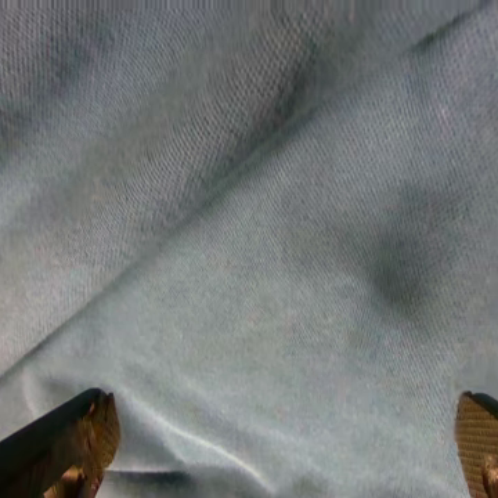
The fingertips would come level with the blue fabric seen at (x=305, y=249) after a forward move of 0.047 m.
